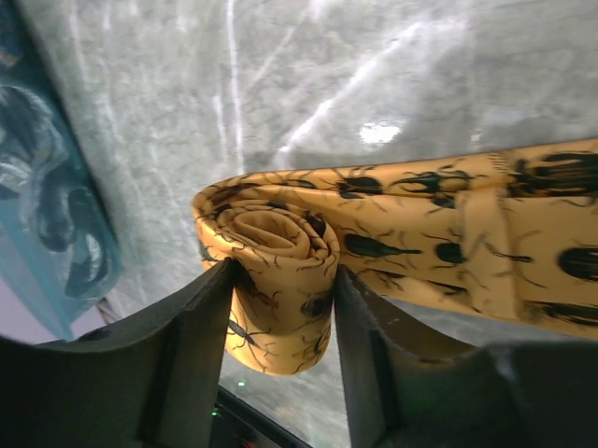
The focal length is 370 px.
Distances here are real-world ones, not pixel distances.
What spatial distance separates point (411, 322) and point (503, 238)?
43mm

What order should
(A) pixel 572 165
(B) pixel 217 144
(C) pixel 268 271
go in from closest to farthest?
(A) pixel 572 165, (C) pixel 268 271, (B) pixel 217 144

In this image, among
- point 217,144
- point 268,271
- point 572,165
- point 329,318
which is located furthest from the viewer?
point 217,144

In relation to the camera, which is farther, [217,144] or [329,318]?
[217,144]

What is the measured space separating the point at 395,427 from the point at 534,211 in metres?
0.073

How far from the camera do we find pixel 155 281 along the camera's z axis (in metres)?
0.353

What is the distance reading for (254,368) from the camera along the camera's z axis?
0.151 metres

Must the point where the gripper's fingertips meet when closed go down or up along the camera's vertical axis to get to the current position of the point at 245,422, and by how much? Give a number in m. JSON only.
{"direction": "down", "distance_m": 0.179}

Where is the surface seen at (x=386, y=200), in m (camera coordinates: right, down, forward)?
(0.032, -0.009, 0.131)

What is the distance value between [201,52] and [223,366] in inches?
11.25

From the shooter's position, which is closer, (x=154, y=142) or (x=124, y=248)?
(x=154, y=142)

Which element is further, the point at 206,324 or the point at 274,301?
the point at 274,301

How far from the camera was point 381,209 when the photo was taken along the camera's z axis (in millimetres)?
133

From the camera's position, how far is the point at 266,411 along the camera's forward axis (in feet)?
1.115

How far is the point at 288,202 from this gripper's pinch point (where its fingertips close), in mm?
30

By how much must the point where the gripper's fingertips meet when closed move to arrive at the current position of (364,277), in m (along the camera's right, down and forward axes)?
(0.036, 0.005, 0.013)

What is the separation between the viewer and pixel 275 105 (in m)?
0.155

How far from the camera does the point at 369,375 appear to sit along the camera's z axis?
0.075 m

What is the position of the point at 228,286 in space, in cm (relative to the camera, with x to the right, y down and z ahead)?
(-2.6, 2.2, 13.7)

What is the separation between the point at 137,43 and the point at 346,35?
0.128m

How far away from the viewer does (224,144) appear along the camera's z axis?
0.617ft

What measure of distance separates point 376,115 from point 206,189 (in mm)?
79

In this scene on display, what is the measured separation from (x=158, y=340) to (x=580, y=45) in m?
0.118

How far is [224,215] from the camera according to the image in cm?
15.3

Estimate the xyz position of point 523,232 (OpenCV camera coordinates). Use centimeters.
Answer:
(6.5, 0.2, 10.4)

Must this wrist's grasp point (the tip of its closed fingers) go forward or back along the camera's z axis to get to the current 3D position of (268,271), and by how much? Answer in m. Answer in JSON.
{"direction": "back", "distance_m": 0.022}

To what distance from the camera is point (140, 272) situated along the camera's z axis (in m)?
0.368
